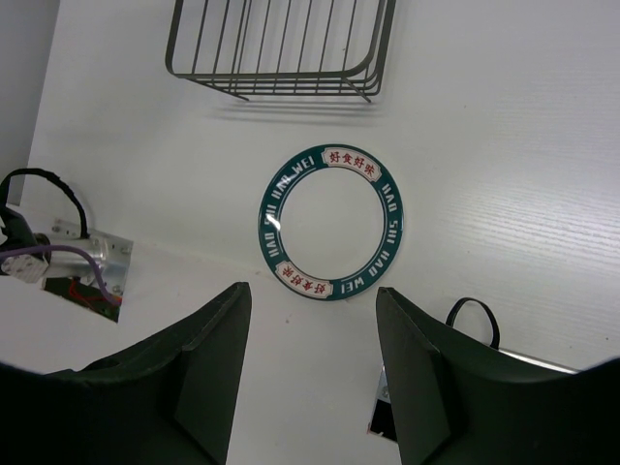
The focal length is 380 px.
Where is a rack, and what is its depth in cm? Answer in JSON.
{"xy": [242, 48], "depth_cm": 52.2}
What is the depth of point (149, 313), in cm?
55.7
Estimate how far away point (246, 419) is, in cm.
47.3
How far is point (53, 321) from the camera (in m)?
0.651
